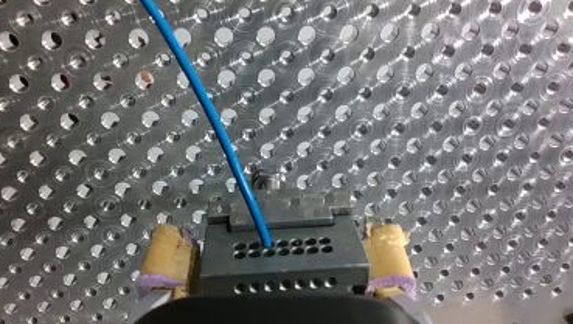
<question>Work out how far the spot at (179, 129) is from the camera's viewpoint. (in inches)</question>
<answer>9 inches.</answer>
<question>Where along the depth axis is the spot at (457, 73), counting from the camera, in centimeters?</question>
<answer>24 centimeters.</answer>
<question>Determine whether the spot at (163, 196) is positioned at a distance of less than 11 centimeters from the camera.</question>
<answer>No.</answer>
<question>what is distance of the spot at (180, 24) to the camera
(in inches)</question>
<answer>9 inches.</answer>
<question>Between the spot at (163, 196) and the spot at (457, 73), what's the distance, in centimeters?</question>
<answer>17 centimeters.</answer>
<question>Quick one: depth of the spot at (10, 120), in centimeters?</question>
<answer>23 centimeters.</answer>
